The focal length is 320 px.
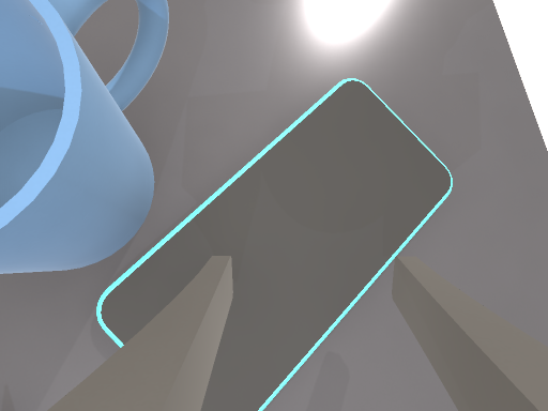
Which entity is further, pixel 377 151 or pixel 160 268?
pixel 377 151

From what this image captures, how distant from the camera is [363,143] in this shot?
0.487 ft

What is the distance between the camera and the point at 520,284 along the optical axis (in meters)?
0.159

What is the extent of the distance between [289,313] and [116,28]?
14.7 centimetres

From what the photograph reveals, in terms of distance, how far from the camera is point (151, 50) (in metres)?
0.118

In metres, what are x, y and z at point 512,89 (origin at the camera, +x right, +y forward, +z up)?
(0.132, 0.179, 0.064)

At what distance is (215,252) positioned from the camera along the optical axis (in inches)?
5.09

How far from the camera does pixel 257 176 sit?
5.41 inches

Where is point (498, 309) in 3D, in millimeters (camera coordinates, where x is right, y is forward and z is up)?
(107, 155, -50)

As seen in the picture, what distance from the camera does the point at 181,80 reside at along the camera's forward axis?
0.148 metres

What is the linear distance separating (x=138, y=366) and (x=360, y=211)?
4.21 inches

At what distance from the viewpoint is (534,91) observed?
3.548 feet

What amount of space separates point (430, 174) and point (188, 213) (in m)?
0.112

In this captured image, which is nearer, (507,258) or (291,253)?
(291,253)

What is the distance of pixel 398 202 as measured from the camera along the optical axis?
146mm

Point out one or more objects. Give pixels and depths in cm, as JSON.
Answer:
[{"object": "phone", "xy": [291, 241], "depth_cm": 13.5}, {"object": "mug", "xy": [89, 147], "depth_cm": 7.1}]

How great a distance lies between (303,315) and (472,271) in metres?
0.088

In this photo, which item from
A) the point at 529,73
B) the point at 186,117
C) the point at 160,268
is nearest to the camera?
the point at 160,268
